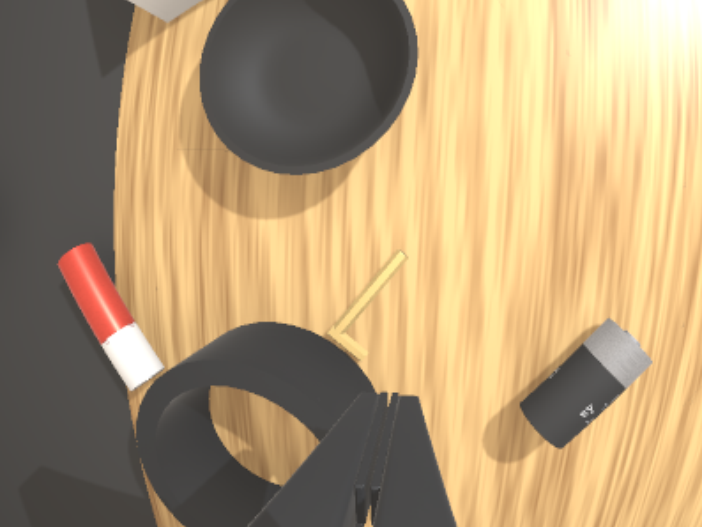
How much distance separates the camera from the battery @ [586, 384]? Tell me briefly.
150 mm.
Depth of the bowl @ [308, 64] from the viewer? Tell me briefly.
174 mm from the camera.
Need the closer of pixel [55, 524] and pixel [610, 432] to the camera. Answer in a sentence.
It looks like pixel [610, 432] is nearer.
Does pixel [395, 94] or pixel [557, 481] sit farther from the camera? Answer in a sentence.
Pixel [557, 481] is farther.
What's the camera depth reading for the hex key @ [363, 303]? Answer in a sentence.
It's about 183 mm away.
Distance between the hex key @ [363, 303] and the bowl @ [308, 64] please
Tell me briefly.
97 mm
